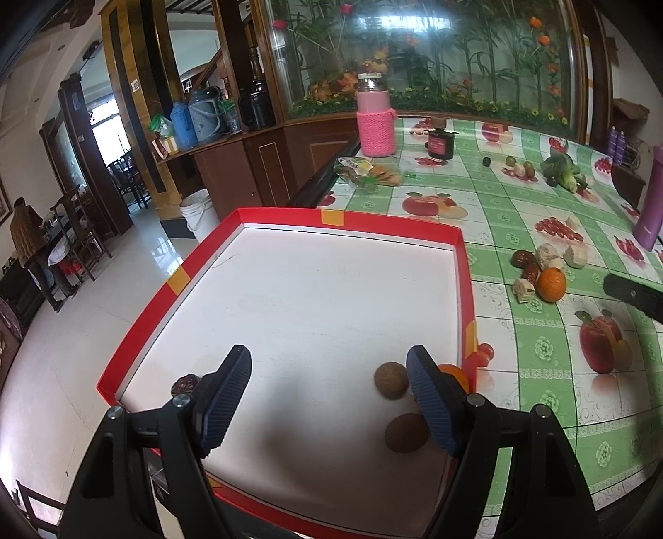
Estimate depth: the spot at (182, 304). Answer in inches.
It's 8.8 in away.

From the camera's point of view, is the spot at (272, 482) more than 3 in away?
yes

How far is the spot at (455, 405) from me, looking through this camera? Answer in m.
The camera is 0.068 m from the spot at (455, 405).

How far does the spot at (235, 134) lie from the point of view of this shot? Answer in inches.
49.9 in or so.

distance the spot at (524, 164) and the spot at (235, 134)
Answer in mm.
1452 mm or so.

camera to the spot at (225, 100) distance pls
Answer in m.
The spot at (225, 100) sits about 1.185 m away.

